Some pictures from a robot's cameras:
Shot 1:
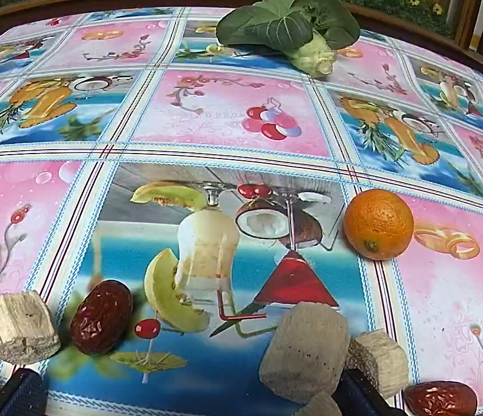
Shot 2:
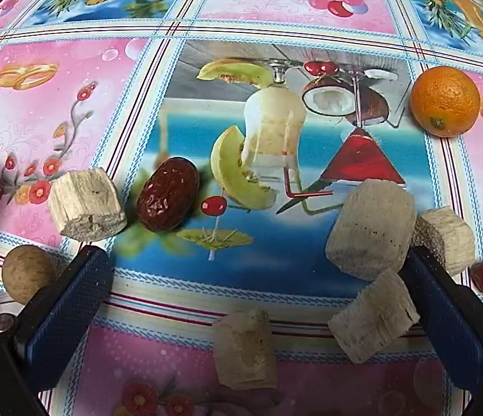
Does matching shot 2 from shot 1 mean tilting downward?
Yes.

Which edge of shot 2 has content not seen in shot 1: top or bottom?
Bottom.

